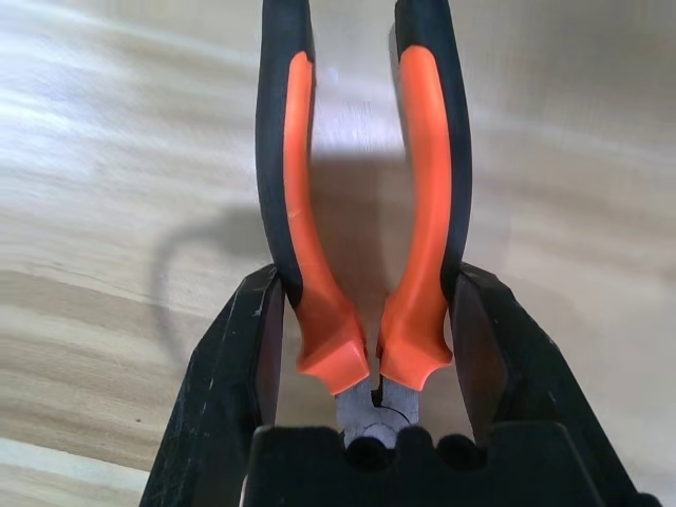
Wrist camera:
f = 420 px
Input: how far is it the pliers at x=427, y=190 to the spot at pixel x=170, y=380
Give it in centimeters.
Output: 9.7
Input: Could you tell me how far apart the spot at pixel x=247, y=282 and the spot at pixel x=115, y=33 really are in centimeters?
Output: 8.5
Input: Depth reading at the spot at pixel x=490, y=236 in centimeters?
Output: 12.1
